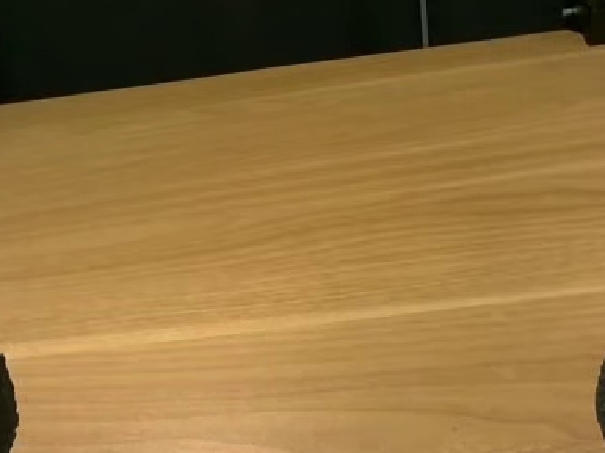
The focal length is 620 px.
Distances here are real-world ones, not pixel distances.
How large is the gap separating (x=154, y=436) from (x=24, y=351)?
0.100 m

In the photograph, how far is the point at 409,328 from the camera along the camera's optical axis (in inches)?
12.00

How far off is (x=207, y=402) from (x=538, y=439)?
140 millimetres

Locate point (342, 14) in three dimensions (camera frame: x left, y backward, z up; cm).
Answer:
(-4.4, -65.5, 23.3)

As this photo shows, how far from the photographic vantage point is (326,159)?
0.446 meters

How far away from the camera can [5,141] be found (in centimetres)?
54.5

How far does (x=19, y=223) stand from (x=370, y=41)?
422 mm

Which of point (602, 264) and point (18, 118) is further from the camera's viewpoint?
point (18, 118)

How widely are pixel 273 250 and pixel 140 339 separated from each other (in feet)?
0.301

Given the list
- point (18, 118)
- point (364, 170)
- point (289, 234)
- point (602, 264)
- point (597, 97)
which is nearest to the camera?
point (602, 264)

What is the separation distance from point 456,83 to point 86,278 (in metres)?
0.337

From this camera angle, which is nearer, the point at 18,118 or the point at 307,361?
the point at 307,361

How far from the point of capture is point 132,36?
66.0 centimetres

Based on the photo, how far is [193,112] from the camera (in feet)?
1.776

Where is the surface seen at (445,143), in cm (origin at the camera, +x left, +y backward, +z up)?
(-10.3, -44.0, 6.0)

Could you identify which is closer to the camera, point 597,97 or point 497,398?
point 497,398

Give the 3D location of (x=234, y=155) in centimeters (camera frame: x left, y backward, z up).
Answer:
(5.2, -46.7, 5.5)

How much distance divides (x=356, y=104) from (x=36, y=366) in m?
0.318

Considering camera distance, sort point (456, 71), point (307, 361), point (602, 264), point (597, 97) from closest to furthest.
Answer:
point (307, 361), point (602, 264), point (597, 97), point (456, 71)

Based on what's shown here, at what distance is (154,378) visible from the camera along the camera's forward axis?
0.300 metres

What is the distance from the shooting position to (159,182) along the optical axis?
450mm

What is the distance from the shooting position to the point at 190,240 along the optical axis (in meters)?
0.387

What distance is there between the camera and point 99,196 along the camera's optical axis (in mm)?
445
